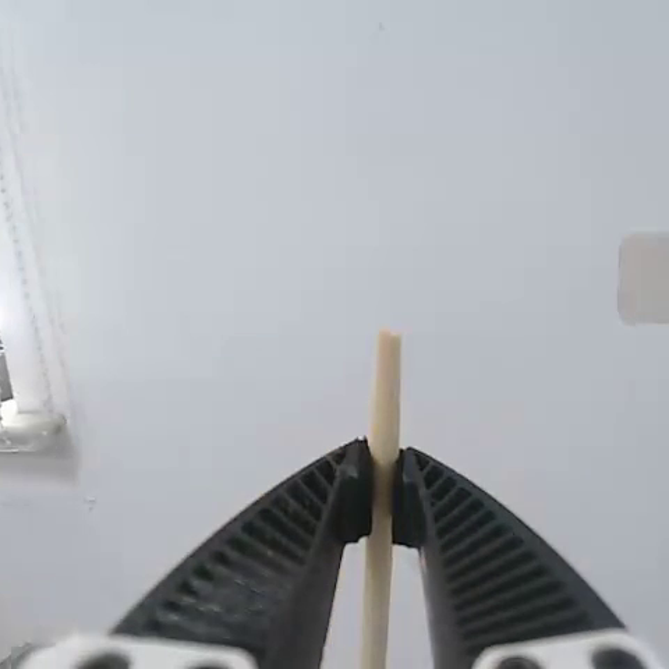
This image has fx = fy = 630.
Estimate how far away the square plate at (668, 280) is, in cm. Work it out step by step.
True size ≈ 6.0 cm
Opposite edges: (667, 232), (667, 324)
Size in the image = 324 - 232 = 92 px
Distance from the camera = focal length × true size / size in the image = 630 × 6.0 / 92 = 41.1 cm
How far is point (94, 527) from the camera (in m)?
0.630
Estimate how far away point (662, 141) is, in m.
0.397
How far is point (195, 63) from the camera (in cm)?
49.0
